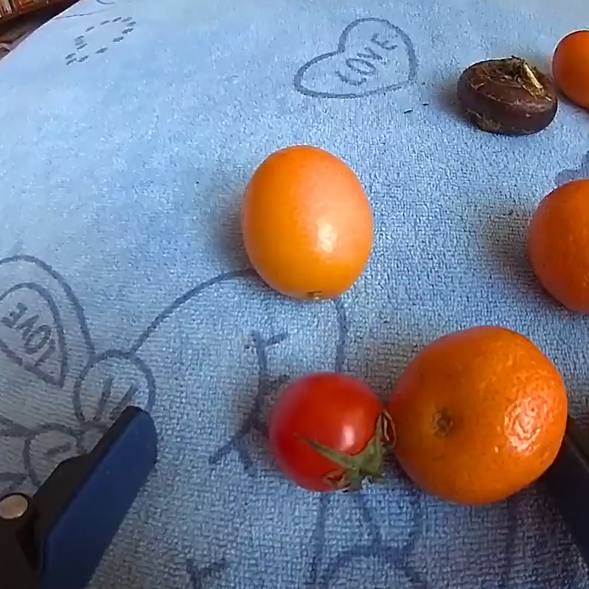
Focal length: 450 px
Asked to hand over the left-hand one of the two as seen in the picture, which would you give, the mandarin at (477, 415) or the small tomato at (326, 431)? the small tomato
If y grows downward from the top of the photo, does the mandarin at (477, 415) have a bigger y than the kumquat? yes
Using screen coordinates where y increases downward, is the dy needed to move a cursor from the small tomato at (326, 431) to the kumquat positive or negative? negative
Pushed sideways the long way to the frame's border, which border does the mandarin at (477, 415) hit, left or right? left
